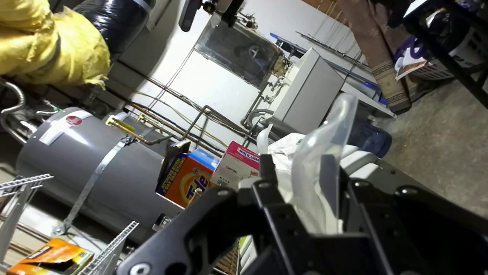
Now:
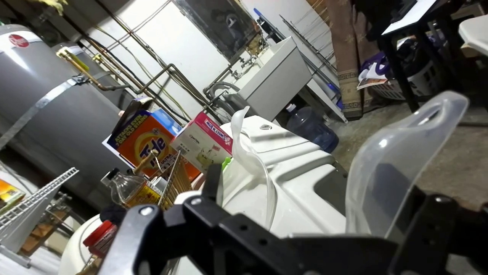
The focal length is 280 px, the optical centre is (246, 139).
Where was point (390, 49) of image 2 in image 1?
[419, 29]
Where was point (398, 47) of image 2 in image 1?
[428, 24]
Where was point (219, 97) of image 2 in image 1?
[256, 124]
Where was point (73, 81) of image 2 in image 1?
[122, 143]
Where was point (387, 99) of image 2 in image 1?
[434, 80]
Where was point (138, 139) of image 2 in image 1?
[182, 182]
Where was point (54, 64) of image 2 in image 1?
[105, 133]
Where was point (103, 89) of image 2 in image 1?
[149, 144]
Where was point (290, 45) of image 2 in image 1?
[313, 56]
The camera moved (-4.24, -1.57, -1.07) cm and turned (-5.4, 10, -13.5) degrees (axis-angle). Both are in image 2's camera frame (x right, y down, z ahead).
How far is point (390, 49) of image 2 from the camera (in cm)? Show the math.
In image 1: (419, 29)
Lens distortion: small
Without the rotation = (419, 29) rotated by (5.4, -10, 13.5) degrees = (384, 46)
Parallax in x = 384 − 390 = -6 px, too small to triangulate
Depth ≈ 156.0 cm
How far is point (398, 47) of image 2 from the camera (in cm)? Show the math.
In image 1: (428, 24)
Lens distortion: small
Without the rotation = (428, 24) rotated by (5.4, -10, 13.5) degrees = (393, 43)
Parallax in x = 393 − 398 = -5 px, too small to triangulate
Depth ≈ 184.5 cm
